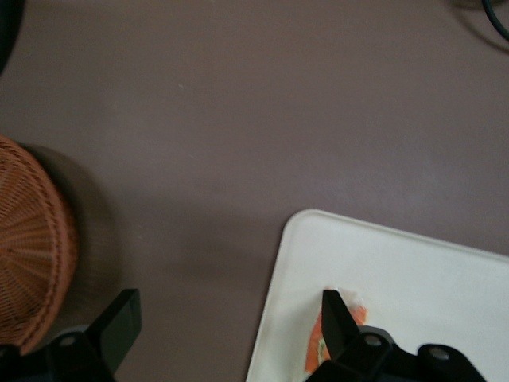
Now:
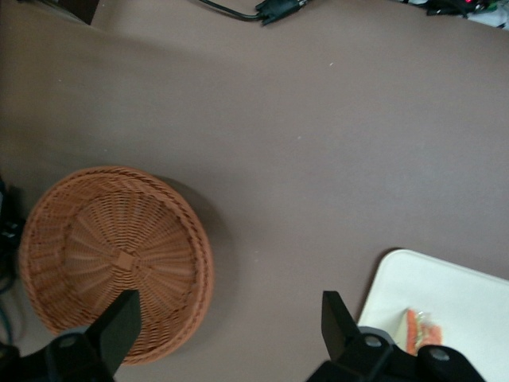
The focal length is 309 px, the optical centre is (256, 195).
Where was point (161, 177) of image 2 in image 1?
[29, 143]
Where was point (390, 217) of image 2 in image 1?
[295, 171]
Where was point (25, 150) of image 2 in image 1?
out of view
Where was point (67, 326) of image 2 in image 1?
out of view
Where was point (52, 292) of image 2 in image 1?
out of view
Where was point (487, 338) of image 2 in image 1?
[431, 322]
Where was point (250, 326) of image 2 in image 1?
hidden
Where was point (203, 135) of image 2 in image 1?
[74, 91]
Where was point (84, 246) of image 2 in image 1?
out of view
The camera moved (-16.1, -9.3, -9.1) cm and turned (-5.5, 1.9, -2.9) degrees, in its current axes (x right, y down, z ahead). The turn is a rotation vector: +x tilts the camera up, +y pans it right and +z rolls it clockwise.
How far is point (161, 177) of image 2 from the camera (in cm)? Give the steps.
In image 1: (29, 143)
Lens distortion: small
Without the rotation = (29, 143) rotated by (5.5, -1.9, 2.9) degrees = (11, 98)
Shift in x = 11 − 161 = -150 px
Pixels from centre = 11 − 256 = -245 px
Depth = (focal length × move right − pixels from centre × move ahead) / shift = (309 × (-16.1) − (-245) × (-9.1)) / (-150) = (-4974.9 − 2229.5) / (-150) = -7204.4 / (-150) = 48.0 cm
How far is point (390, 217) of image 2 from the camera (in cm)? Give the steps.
In image 1: (295, 171)
Lens distortion: small
Without the rotation = (295, 171) rotated by (5.5, -1.9, 2.9) degrees = (287, 143)
Shift in x = 287 − 390 = -103 px
Pixels from centre = 287 − 256 = 31 px
Depth = (focal length × move right − pixels from centre × move ahead) / shift = (309 × (-16.1) − 31 × (-9.1)) / (-103) = (-4974.9 − (-282.1)) / (-103) = -4692.8 / (-103) = 45.6 cm
